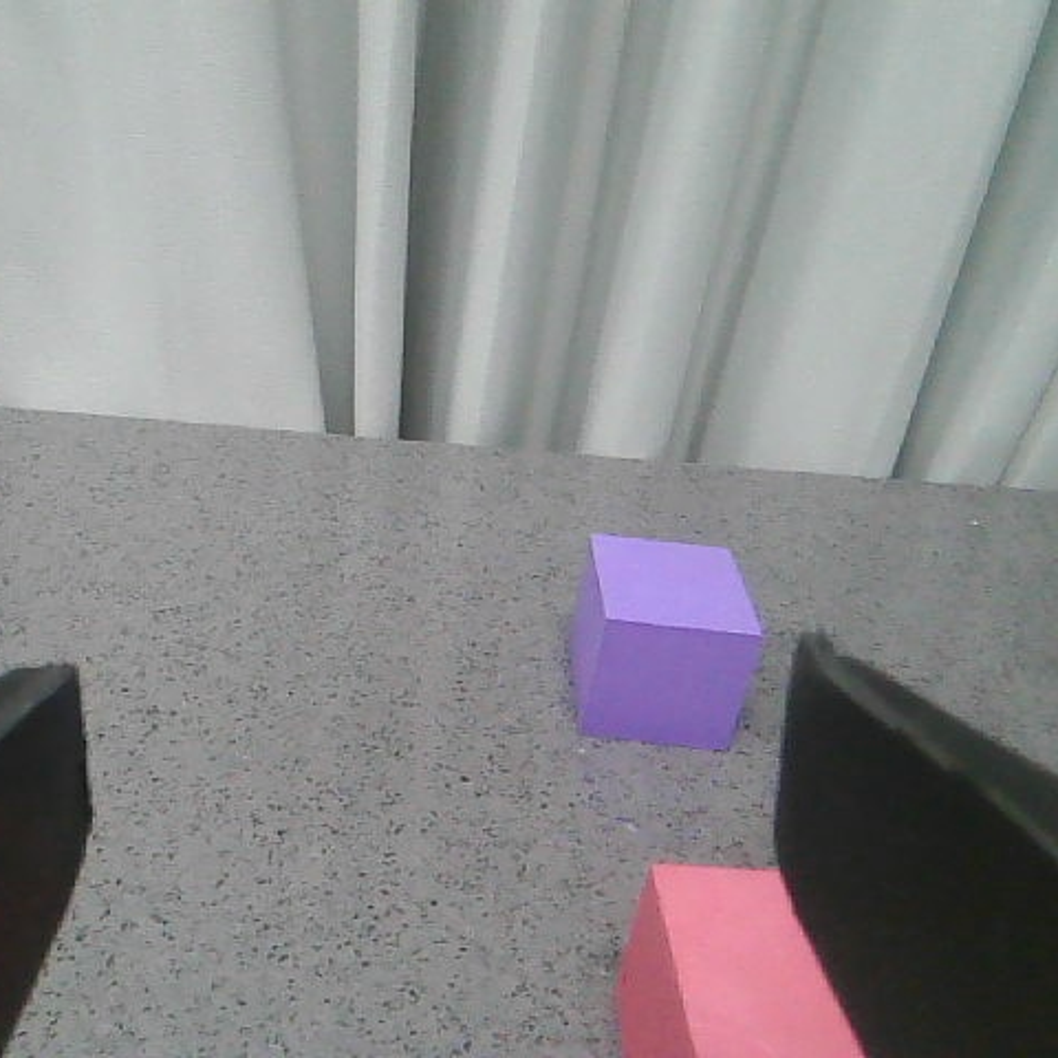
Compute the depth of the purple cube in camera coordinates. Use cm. 41.7cm
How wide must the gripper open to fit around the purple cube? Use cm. 7.8cm
